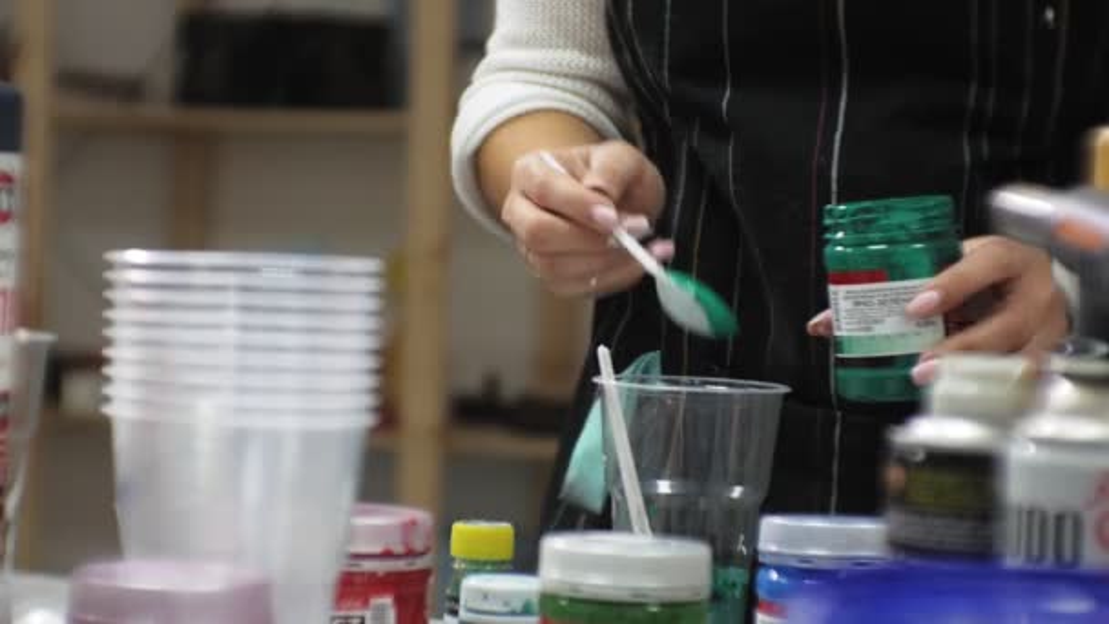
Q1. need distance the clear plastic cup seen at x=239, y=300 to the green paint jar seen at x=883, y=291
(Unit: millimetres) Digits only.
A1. 288

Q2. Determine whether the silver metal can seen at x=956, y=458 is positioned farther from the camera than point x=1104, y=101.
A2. no

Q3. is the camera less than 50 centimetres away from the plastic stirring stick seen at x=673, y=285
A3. no

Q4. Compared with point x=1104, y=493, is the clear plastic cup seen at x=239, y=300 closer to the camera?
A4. no

